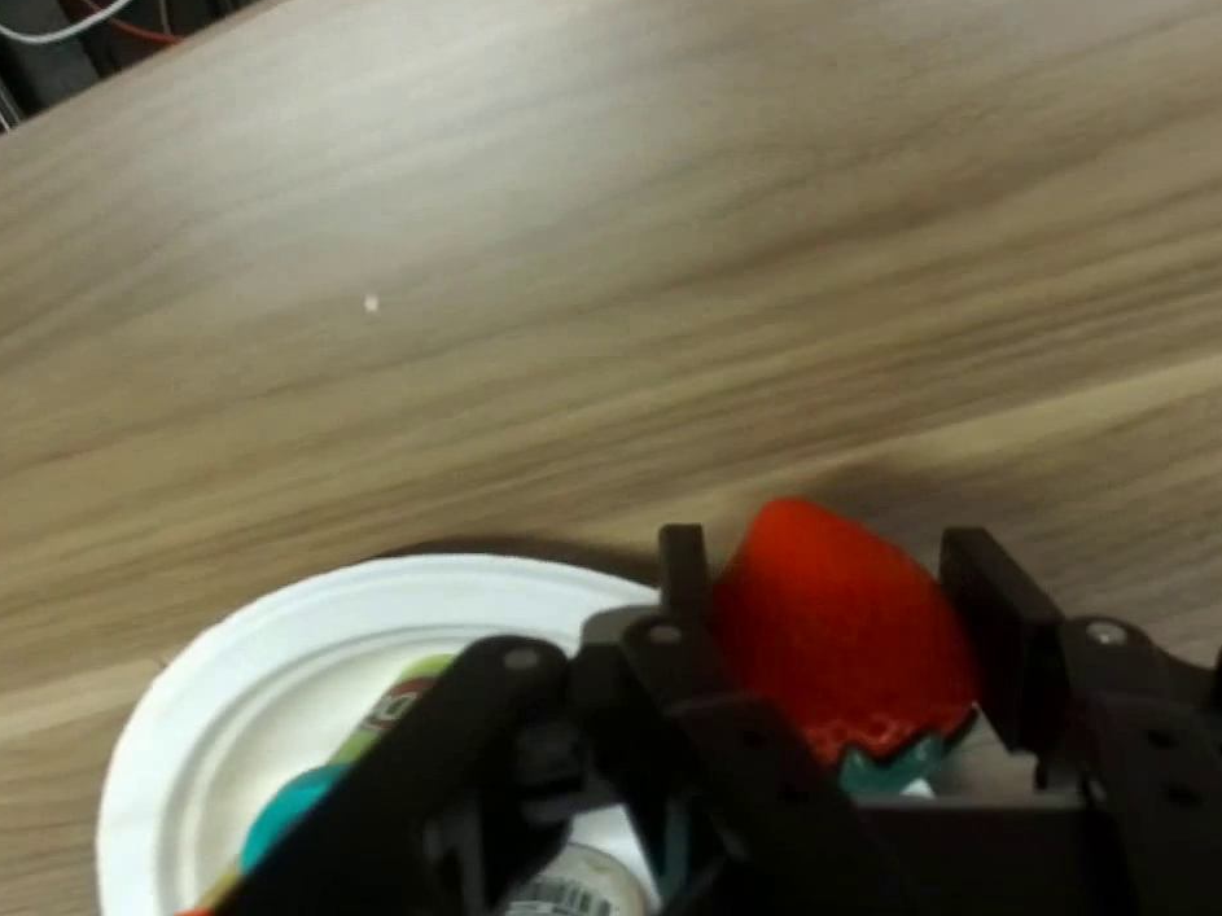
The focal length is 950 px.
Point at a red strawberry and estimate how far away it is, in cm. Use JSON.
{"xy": [839, 631], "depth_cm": 14.7}
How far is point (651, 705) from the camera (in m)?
0.109
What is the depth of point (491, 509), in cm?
21.1
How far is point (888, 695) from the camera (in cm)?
14.2
